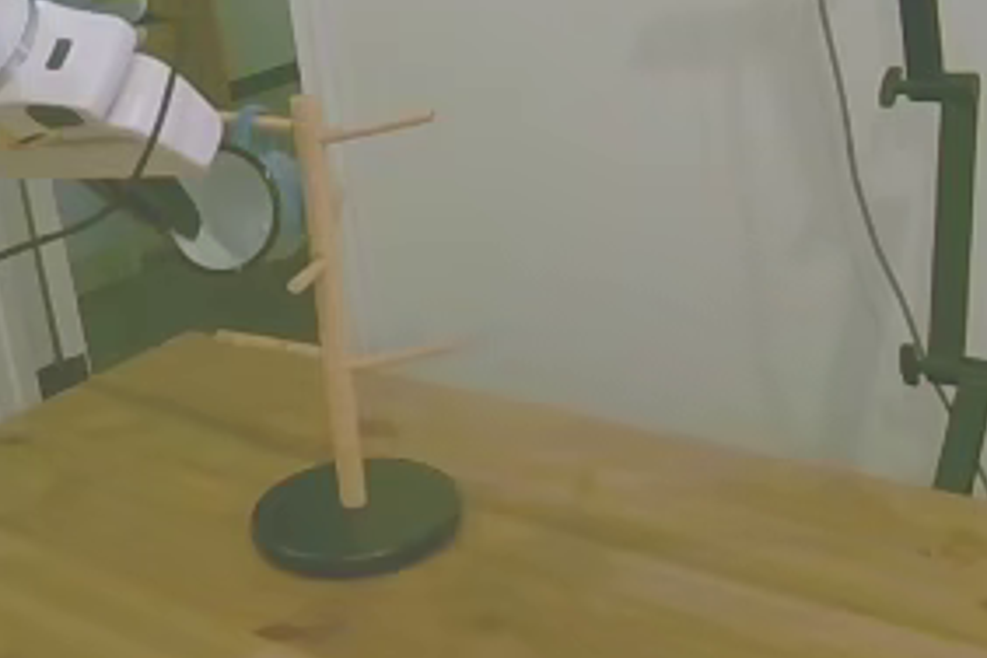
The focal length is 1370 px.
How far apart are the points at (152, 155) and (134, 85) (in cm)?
5.4
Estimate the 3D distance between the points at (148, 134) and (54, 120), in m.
0.053
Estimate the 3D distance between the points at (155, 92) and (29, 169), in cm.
15.0
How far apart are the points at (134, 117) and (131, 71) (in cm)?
2.9
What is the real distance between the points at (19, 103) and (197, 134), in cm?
10.4
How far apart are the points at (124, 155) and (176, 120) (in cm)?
5.6
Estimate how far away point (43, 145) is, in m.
0.852
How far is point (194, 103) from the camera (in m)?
0.809
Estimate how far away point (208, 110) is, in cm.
81.8
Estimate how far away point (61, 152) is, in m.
0.854
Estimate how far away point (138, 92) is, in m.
0.784
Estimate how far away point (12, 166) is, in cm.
89.5
